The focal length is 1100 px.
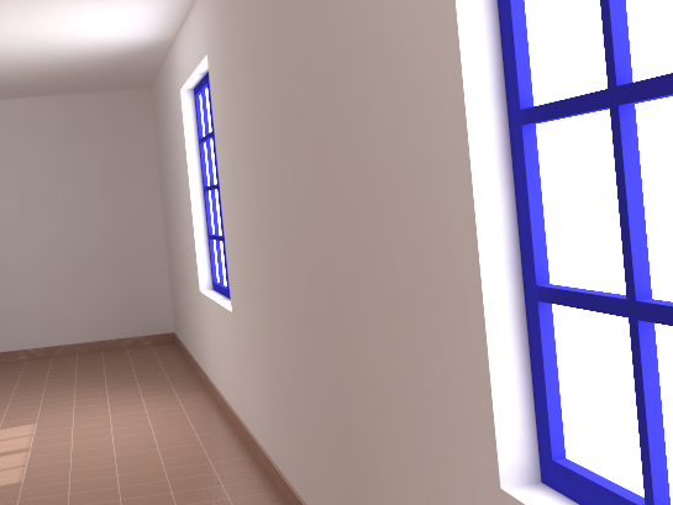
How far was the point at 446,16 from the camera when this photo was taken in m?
2.19

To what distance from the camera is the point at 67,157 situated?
10392mm

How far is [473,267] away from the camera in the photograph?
7.21 feet

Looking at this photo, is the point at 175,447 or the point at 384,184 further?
the point at 175,447

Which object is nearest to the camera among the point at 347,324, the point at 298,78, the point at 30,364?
the point at 347,324

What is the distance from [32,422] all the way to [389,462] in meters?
4.65

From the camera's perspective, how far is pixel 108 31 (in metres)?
7.00

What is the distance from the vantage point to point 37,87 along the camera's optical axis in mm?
9530

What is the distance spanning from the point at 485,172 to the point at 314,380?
192 cm

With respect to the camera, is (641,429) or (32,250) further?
(32,250)

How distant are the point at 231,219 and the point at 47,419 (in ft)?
7.89

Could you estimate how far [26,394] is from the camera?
8287mm

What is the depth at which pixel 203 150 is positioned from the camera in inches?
301

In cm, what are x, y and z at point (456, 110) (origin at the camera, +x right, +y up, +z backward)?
(24, 28, -219)

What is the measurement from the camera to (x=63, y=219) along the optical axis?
1040cm

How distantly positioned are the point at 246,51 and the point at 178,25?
2.56 metres

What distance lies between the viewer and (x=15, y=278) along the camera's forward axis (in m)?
10.3

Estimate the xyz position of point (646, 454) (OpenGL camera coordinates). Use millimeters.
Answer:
(488, -319, -1776)

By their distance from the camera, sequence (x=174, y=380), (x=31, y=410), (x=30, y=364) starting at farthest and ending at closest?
(x=30, y=364), (x=174, y=380), (x=31, y=410)

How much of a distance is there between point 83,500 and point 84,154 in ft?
19.3

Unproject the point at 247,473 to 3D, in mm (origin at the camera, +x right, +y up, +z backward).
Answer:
(-433, -1070, -5325)

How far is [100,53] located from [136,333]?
3.50 meters

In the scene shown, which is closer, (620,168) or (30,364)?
(620,168)
